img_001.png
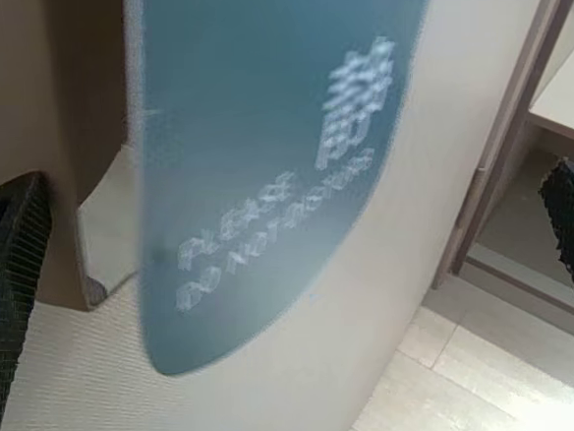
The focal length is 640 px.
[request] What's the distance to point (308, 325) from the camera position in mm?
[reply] The camera is 552 mm from point (308, 325).
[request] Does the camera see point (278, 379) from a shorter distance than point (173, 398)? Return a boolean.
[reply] False
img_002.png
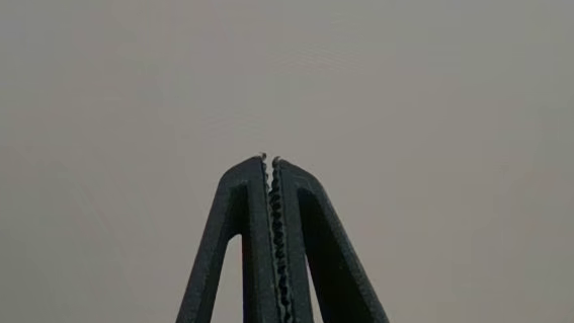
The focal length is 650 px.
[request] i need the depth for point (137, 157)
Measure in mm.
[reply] I'd say 522 mm.
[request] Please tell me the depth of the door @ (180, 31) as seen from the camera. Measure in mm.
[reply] 468 mm, roughly.
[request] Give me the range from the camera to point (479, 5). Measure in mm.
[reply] 461 mm from the camera.
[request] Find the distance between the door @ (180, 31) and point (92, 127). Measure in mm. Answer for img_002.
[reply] Approximately 108 mm.
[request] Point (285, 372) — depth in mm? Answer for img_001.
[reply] Depth: 546 mm.
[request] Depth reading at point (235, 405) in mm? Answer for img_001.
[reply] The camera is 463 mm from point (235, 405).
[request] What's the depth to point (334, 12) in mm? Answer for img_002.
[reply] Roughly 462 mm from the viewpoint.
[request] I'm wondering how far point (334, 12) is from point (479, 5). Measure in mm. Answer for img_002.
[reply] They're about 94 mm apart.
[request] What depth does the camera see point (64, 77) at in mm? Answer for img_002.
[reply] The camera is 485 mm from point (64, 77).
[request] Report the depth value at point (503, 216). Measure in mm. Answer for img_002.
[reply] It's about 562 mm away.
